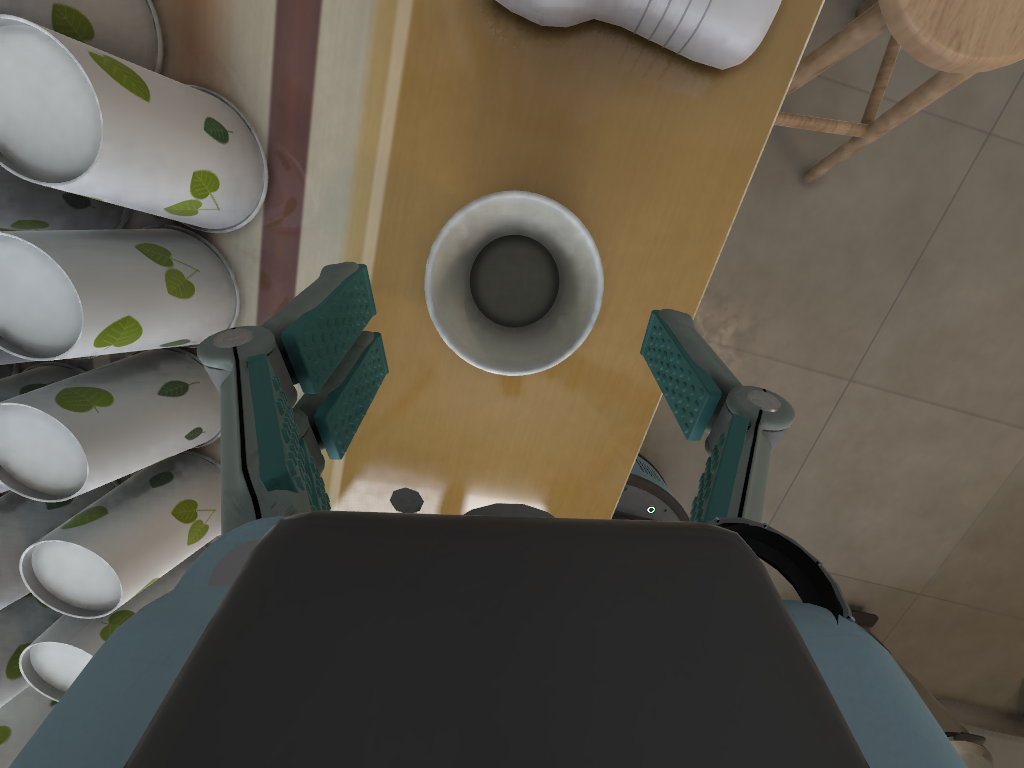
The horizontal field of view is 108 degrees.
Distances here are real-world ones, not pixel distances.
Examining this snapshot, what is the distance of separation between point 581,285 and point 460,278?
6.5 centimetres

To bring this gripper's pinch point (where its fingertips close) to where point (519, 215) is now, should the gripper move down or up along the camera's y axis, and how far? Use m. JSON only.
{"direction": "up", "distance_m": 0.060}

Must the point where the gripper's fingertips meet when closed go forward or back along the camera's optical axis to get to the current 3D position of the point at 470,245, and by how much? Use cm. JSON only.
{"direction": "forward", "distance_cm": 5.6}

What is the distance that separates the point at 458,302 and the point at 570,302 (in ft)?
0.187

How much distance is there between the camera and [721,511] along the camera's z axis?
68 millimetres

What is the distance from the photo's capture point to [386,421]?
0.834 feet

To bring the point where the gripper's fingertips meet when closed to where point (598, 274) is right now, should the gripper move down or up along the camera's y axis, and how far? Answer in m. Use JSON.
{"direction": "up", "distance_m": 0.028}

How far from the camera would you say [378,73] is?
0.195 meters

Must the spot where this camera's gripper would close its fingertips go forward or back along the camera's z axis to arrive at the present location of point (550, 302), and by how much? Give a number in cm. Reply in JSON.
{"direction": "forward", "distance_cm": 9.1}

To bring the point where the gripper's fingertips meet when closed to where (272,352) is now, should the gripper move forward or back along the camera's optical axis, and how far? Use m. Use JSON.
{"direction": "back", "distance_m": 0.046}

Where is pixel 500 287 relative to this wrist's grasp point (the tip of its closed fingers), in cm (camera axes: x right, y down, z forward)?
(-0.7, -4.1, 8.9)

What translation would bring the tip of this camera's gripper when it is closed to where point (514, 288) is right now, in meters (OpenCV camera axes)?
(0.001, -0.040, 0.089)

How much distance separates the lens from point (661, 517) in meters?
0.871

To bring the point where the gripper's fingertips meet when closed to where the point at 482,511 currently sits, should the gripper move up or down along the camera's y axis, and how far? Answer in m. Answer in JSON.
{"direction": "down", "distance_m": 0.025}

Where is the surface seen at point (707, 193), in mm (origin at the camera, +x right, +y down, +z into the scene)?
(110, -107, 211)

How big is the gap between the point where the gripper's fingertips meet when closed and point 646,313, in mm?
132

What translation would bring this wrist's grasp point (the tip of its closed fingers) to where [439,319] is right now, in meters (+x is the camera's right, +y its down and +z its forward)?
(-0.031, -0.011, 0.025)

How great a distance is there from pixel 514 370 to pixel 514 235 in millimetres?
93

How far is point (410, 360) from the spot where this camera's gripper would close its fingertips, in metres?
0.128

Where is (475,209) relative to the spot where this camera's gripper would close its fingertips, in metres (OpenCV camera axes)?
(-0.014, -0.052, 0.013)
